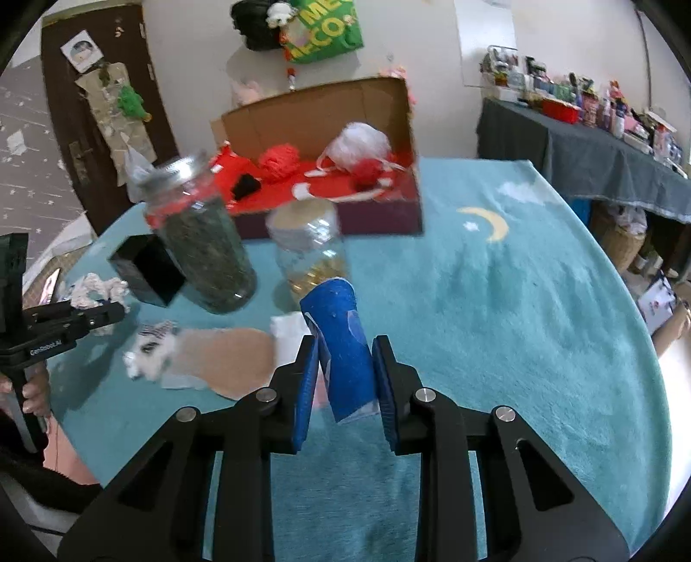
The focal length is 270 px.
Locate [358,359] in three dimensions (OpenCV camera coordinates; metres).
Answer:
(0.006, 0.034, 0.105)

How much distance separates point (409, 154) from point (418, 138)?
3.169ft

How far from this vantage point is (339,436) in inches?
4.86

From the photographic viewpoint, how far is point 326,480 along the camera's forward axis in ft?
0.346

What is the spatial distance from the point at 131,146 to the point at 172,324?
150.6 cm

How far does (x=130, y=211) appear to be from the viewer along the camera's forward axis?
21.96 inches

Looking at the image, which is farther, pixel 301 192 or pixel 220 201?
pixel 301 192

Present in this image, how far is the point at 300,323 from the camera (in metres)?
0.164

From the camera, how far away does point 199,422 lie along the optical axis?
0.061 meters

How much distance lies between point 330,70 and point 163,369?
1.334 metres

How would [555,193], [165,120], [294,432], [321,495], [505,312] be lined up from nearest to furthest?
[294,432]
[321,495]
[505,312]
[555,193]
[165,120]

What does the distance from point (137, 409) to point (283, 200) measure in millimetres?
297

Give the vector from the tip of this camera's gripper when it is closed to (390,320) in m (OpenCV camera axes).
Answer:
(0.031, -0.006, 0.047)

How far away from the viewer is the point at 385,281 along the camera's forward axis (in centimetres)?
20.5

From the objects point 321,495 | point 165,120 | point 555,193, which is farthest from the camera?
point 165,120

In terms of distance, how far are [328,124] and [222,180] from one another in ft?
0.692

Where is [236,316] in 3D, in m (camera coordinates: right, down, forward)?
(-0.088, 0.033, 0.204)

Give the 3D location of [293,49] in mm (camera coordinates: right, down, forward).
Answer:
(-210, -954, 806)

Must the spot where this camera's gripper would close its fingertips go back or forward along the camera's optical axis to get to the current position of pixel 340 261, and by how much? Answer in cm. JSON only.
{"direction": "forward", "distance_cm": 3.4}

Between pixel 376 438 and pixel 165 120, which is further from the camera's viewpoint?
pixel 165 120

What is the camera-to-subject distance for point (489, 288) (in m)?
0.179

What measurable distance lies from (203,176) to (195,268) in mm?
67

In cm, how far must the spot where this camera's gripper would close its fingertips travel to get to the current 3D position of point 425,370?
5.2

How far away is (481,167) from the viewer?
352 millimetres

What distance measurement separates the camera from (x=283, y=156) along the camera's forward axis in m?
0.386

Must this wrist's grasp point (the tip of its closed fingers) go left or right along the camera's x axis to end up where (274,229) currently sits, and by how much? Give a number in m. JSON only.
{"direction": "left", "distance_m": 0.039}

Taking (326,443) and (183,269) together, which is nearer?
(326,443)
